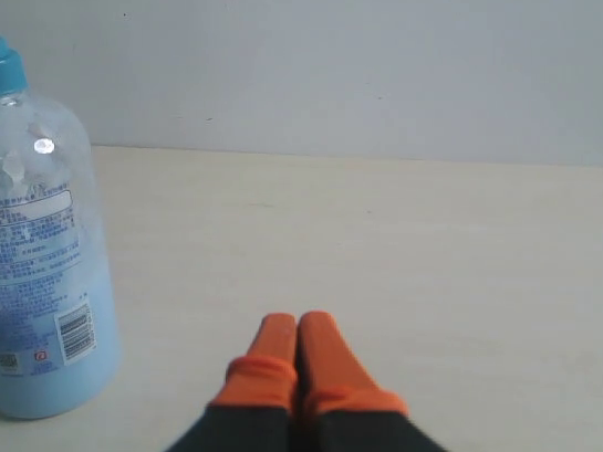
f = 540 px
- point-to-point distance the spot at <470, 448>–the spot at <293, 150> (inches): 17.4
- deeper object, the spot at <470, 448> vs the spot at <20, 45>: spot at <20, 45>
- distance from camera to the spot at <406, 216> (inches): 22.9
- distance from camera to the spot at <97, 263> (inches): 12.9
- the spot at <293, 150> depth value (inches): 27.6
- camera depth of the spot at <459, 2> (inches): 23.6
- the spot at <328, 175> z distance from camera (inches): 25.9
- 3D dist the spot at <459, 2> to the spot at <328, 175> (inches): 9.5
